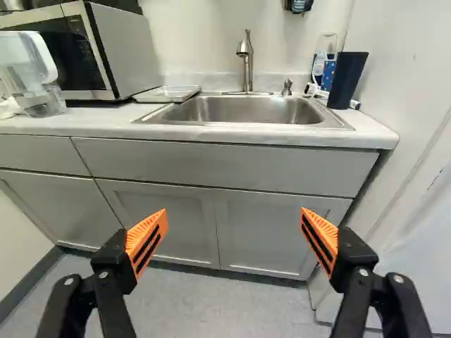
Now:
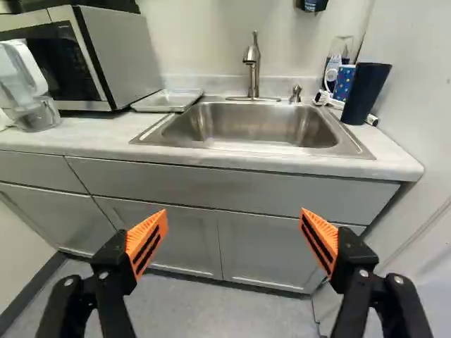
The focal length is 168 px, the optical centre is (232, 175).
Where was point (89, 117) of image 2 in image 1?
[94, 106]
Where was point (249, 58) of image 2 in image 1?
[243, 50]
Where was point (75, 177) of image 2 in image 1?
[79, 159]
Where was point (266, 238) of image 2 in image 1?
[261, 218]
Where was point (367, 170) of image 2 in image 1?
[349, 139]
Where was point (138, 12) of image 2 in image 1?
[141, 13]
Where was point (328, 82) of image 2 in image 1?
[316, 76]
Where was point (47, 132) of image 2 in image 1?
[54, 118]
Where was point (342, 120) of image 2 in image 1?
[328, 106]
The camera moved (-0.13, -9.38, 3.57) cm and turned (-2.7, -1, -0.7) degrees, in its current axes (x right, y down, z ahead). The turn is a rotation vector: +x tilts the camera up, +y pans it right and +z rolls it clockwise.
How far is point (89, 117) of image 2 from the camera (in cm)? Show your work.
Same point in image 1: (94, 106)
Lens distortion: small
Without the rotation = (94, 106) rotated by (2.7, 1, 0.7) degrees = (97, 96)
Shift in y = 96 - 117 = -21 px
Pixels from centre = 96 - 175 = -79 px
Depth = (focal length × move down - pixels from centre × move ahead) / shift = (168 × (-9.38) - (-79) × 3.57) / (-21) = (-1575.84 - (-282.03)) / (-21) = -1293.81 / (-21) = 61.6 cm
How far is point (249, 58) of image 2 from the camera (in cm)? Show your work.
Same point in image 1: (243, 50)
Lens distortion: small
Without the rotation = (243, 50) rotated by (2.7, 1, 0.7) degrees = (248, 37)
Shift in y = 37 - 58 = -21 px
Pixels from centre = 37 - 175 = -138 px
Depth = (focal length × move down - pixels from centre × move ahead) / shift = (168 × (-9.38) - (-138) × 3.57) / (-21) = (-1575.84 - (-492.66)) / (-21) = -1083.18 / (-21) = 51.6 cm
